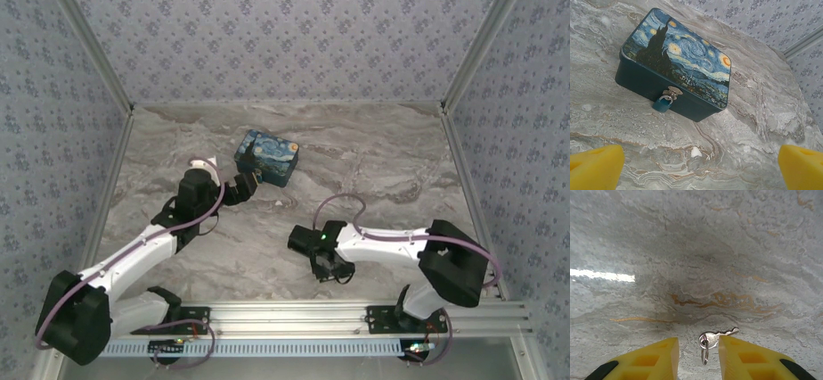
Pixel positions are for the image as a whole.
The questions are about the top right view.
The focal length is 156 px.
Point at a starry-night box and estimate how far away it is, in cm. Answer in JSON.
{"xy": [682, 55], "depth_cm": 24.5}
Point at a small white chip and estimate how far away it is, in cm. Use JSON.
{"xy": [696, 151], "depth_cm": 27.1}
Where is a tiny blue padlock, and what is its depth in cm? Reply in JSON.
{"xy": [661, 103], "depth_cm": 24.8}
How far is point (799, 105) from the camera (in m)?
0.592
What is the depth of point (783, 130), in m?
0.454
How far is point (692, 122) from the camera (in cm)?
29.4
